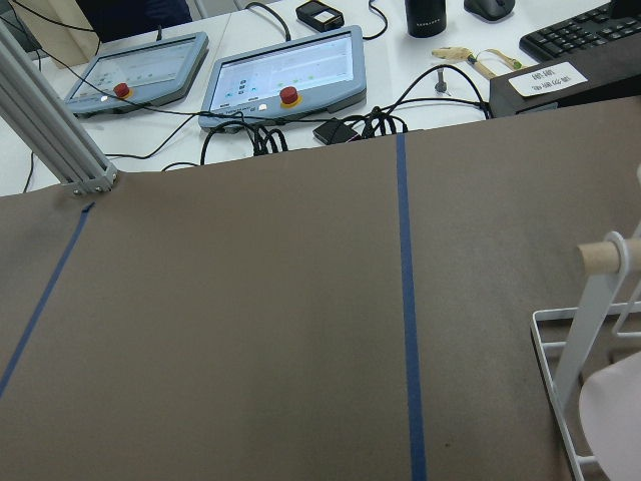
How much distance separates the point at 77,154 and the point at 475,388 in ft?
1.662

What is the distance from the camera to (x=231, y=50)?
1.003 meters

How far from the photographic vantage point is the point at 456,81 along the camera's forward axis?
0.740 m

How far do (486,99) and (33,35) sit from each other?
1068 millimetres

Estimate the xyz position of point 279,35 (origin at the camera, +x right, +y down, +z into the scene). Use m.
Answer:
(-0.089, -0.435, 0.990)

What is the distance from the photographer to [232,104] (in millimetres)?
813

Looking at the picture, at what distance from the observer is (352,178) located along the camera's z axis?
512 millimetres

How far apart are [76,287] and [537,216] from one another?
1.583 feet

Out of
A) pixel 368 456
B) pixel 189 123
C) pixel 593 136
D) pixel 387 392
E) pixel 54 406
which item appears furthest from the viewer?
pixel 189 123

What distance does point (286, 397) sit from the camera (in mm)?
373

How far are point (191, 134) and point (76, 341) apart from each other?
0.472 meters

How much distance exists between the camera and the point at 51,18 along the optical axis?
107.9cm

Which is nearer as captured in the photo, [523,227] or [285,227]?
[523,227]

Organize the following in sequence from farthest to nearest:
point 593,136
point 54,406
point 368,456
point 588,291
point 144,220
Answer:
point 144,220, point 593,136, point 54,406, point 368,456, point 588,291

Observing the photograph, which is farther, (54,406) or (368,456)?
(54,406)

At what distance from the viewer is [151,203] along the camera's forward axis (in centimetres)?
57.1

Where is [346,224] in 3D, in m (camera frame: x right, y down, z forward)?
(0.025, -0.014, 0.473)

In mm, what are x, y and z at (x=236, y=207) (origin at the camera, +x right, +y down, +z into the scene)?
(-97, -35, 528)

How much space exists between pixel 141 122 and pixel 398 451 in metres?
0.802

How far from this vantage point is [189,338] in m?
0.432

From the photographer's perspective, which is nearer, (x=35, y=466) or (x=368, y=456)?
(x=368, y=456)

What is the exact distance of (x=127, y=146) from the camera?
868 millimetres

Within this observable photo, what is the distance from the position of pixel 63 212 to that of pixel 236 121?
261mm
